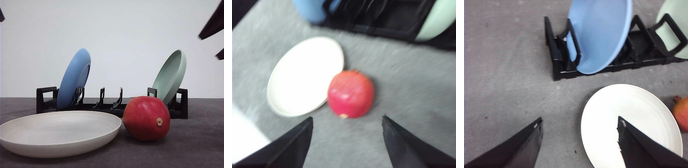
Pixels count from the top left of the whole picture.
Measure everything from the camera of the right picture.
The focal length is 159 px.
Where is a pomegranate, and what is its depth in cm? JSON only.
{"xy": [681, 112], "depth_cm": 32.8}
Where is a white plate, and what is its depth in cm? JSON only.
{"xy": [631, 119], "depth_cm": 34.9}
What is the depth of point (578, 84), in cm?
37.5
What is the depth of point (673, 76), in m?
0.43
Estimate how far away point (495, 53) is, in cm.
38.0
